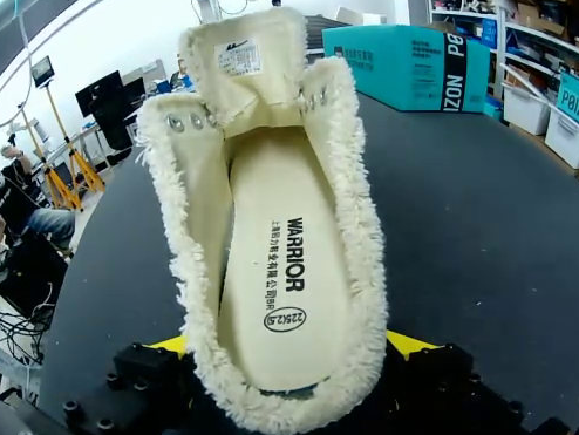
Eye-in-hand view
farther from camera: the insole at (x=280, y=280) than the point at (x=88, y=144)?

no

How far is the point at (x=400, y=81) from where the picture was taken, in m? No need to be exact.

That's 0.31 meters.

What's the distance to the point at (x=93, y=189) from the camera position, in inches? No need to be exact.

87 inches or so.

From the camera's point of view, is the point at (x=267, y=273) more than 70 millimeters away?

yes

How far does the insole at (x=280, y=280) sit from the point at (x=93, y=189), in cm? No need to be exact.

I'd say 316 centimeters.

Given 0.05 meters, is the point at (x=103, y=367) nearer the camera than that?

no

